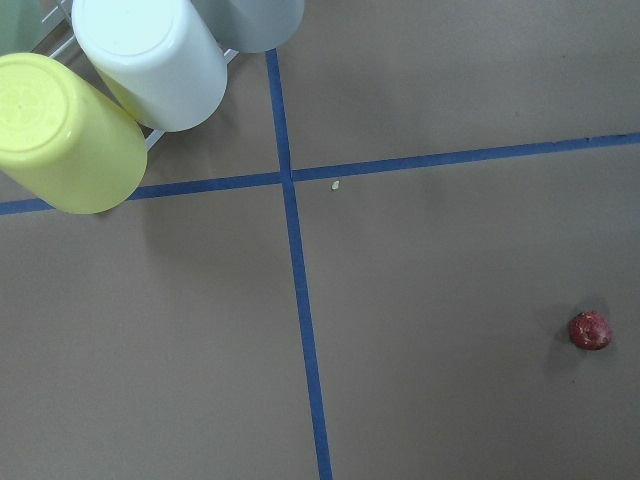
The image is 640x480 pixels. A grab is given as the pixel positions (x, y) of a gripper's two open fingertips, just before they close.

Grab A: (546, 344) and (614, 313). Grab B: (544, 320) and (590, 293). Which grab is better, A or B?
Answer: A

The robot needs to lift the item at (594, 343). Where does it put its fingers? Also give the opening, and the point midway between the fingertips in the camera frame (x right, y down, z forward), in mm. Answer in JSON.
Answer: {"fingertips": [[579, 362], [583, 297]], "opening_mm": 53, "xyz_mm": [214, 72, 382]}

